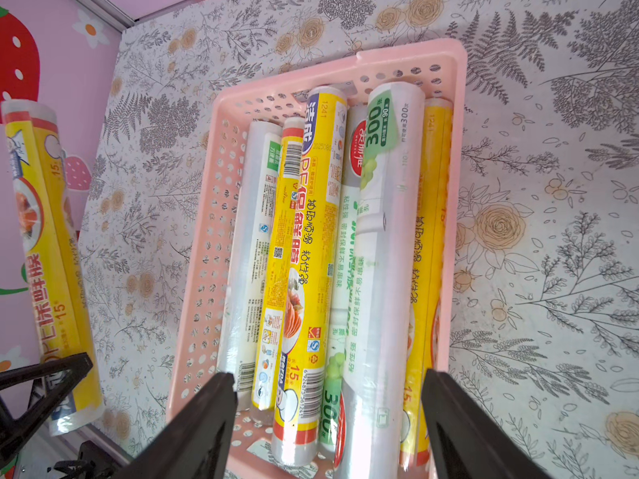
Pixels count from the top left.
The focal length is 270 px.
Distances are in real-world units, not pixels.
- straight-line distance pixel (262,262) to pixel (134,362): 0.310 m
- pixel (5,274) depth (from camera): 0.521 m
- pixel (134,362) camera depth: 0.450 m
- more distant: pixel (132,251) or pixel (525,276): pixel (132,251)
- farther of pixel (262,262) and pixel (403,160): pixel (262,262)
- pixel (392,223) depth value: 0.213 m
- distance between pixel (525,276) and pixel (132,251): 0.565 m
